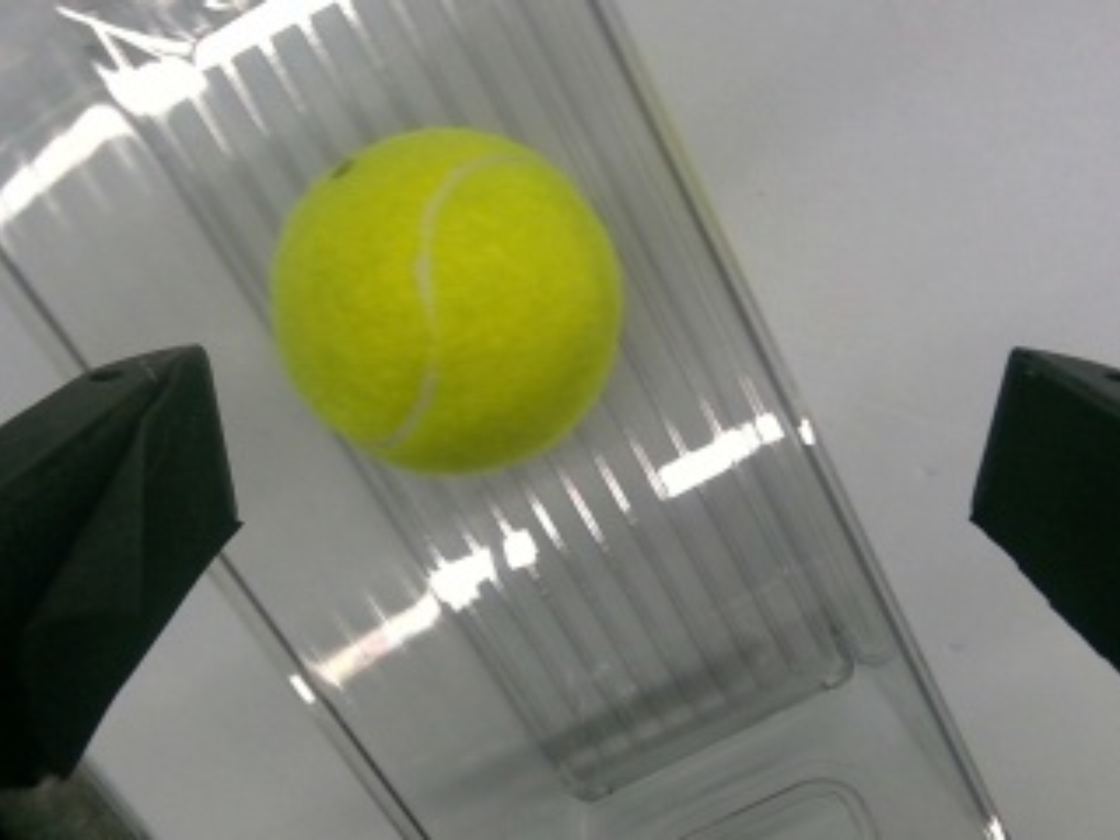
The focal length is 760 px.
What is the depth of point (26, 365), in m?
0.187
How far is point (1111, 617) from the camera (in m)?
0.077
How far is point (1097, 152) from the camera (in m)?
0.182
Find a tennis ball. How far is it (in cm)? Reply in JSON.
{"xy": [442, 271], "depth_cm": 12.0}
